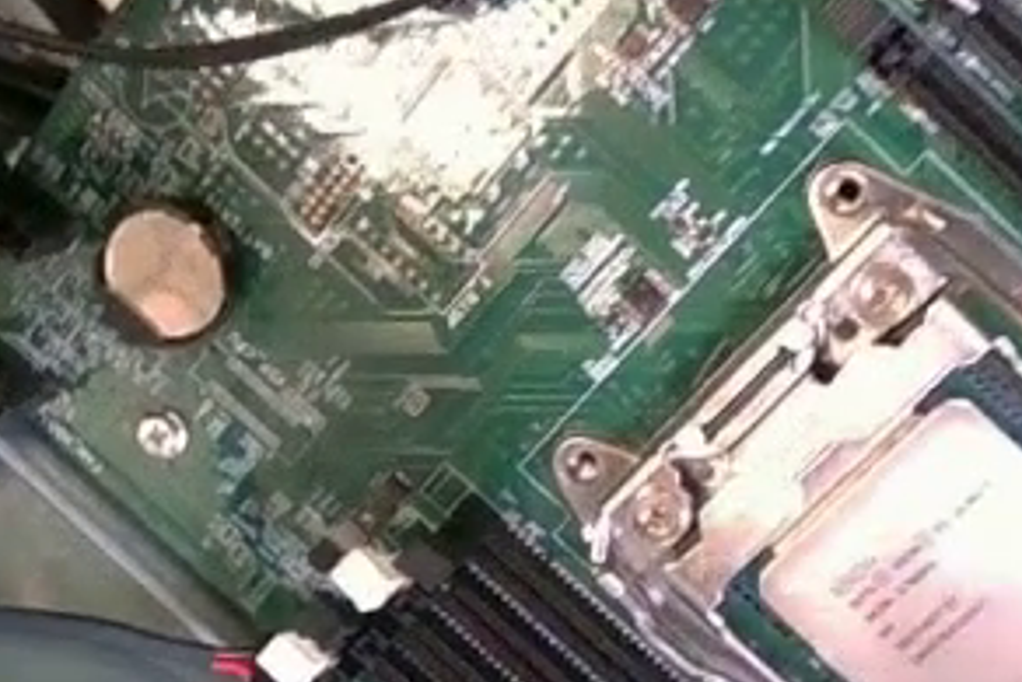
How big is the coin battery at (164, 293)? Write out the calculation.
Real size: about 2.2 cm
Endpoints: (164, 204), (164, 344)
Apparent size = 344 - 204 = 140 px
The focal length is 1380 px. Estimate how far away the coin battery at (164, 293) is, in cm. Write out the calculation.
Distance = focal length * real size / apparent size = 1380 * 2.2 / 140 = 21.7 cm
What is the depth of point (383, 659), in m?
0.219
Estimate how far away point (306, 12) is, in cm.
19.7
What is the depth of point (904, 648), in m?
0.197
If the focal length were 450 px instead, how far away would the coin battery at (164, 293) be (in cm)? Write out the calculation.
Distance = focal length * real size / apparent size = 450 * 2.2 / 140 = 7.1 cm
